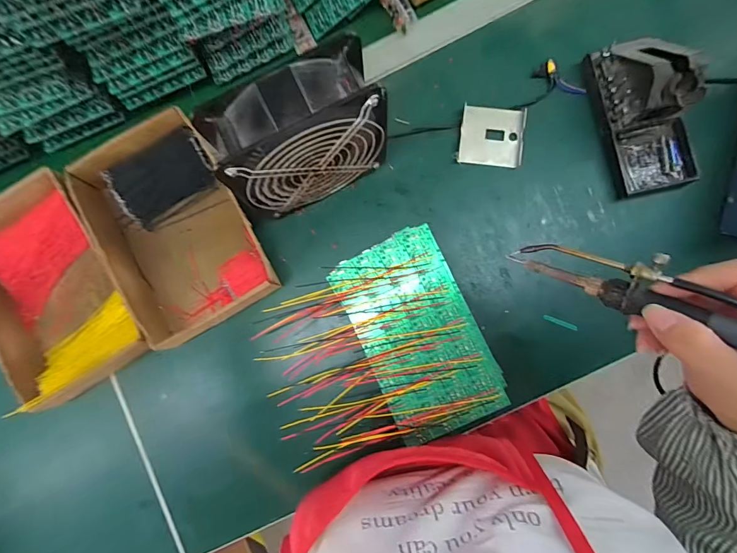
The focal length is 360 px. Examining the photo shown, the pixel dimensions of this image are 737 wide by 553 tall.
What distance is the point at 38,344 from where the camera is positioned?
41.1 cm

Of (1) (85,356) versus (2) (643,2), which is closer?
(1) (85,356)

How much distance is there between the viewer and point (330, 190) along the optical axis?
0.405 metres

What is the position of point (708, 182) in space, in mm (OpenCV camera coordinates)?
(370, -101, 412)

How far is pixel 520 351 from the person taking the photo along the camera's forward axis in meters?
0.406

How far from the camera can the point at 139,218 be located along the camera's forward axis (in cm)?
41.9

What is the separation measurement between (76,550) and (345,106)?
0.609 metres

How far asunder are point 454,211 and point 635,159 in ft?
0.659

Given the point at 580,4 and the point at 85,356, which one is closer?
the point at 85,356

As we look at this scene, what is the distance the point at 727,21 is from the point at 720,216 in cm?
22.6

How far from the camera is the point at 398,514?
0.855 feet

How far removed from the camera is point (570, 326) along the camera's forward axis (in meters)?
0.394

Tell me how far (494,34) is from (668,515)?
19.68 inches

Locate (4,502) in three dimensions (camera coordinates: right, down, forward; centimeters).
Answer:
(-46.3, 28.7, 43.7)

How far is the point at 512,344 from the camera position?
0.406 metres

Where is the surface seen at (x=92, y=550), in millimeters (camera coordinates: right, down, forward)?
(-348, 345, 436)

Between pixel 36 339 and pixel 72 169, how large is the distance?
204 mm

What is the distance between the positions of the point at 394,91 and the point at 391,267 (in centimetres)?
22.1

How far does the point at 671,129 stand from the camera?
410 mm

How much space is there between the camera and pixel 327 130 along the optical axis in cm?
29.8
